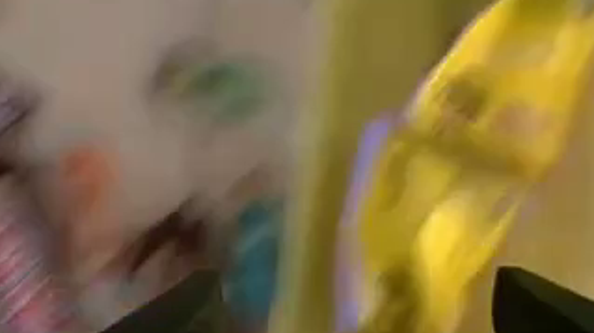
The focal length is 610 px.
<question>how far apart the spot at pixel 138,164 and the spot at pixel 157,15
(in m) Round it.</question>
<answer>0.07 m</answer>
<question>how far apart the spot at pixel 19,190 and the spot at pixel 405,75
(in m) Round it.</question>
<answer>0.17 m</answer>
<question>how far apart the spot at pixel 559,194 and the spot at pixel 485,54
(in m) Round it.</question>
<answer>0.07 m</answer>
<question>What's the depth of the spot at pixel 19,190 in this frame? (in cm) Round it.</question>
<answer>26 cm</answer>
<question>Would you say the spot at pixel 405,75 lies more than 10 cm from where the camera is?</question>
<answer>yes</answer>
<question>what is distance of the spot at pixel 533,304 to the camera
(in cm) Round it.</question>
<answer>9 cm</answer>
